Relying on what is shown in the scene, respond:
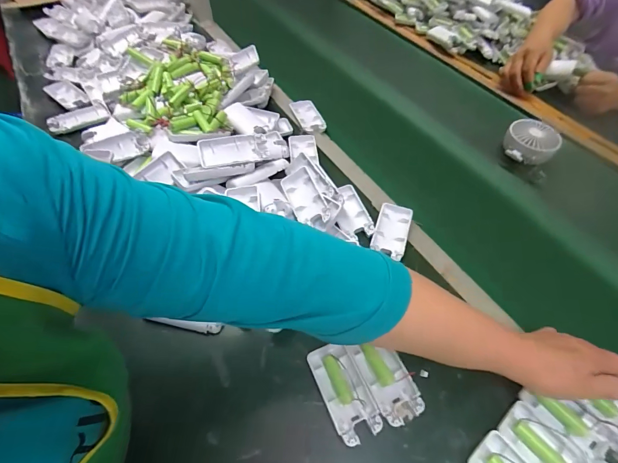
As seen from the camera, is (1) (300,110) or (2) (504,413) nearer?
(2) (504,413)

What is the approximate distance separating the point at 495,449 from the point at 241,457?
0.244m

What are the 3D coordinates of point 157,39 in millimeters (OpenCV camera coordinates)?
(-335, -430, 757)

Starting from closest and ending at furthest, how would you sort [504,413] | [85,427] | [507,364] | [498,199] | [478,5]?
[85,427], [507,364], [504,413], [498,199], [478,5]

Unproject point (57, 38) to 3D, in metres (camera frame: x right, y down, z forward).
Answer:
(-0.583, -0.453, 0.807)

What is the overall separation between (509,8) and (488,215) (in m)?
0.564

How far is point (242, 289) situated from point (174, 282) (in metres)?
0.045

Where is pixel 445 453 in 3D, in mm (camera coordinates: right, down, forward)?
(136, 217, 330)

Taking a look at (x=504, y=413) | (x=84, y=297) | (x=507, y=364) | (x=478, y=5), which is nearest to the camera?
(x=84, y=297)

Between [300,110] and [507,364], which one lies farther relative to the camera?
[300,110]

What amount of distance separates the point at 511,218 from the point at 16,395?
2.042ft

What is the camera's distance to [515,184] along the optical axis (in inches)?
21.92

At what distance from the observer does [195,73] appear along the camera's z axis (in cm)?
65.5

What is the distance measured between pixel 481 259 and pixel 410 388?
1.063ft

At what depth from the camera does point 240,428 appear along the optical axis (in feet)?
1.146

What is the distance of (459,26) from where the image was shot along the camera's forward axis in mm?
801

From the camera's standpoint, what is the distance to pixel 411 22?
2.935 ft

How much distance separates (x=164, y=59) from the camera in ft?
2.147

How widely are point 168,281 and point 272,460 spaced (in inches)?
8.80

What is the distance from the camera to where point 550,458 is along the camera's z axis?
12.51 inches

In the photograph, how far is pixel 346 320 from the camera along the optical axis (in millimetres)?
278

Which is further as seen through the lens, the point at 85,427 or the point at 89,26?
the point at 89,26

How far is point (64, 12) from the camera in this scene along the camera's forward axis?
887 mm
